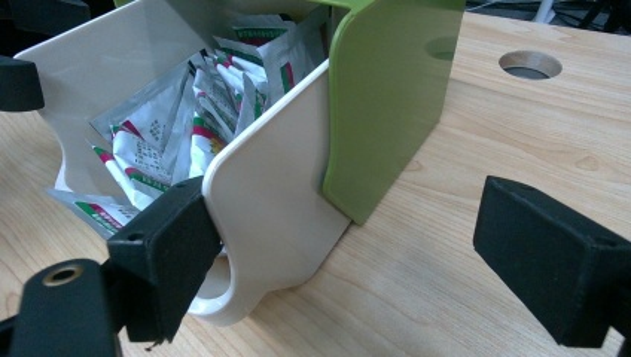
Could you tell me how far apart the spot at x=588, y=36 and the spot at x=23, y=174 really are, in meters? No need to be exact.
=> 0.53
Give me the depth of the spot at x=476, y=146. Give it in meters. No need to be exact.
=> 0.23
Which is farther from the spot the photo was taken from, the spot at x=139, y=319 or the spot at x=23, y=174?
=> spot at x=23, y=174
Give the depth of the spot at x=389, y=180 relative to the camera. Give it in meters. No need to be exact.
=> 0.21
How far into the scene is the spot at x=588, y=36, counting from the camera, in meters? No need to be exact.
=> 0.31
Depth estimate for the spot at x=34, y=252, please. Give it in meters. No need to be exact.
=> 0.22
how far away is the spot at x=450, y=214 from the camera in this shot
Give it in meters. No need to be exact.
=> 0.20
